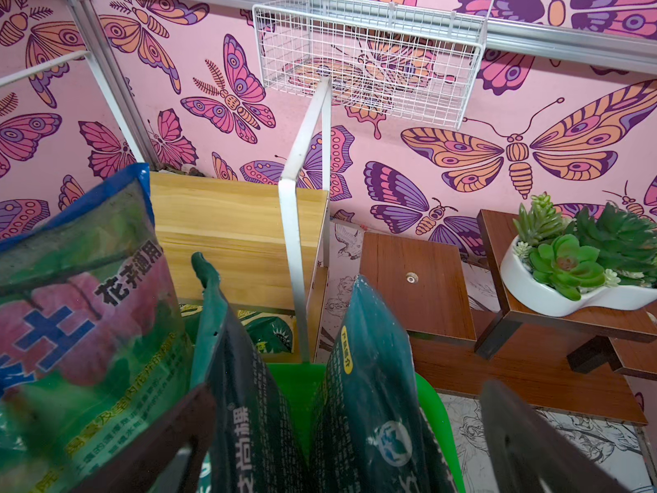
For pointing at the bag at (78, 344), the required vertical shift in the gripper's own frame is down.
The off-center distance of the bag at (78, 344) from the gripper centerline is 141 millimeters to the left.
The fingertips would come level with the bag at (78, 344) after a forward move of 42 millimeters.
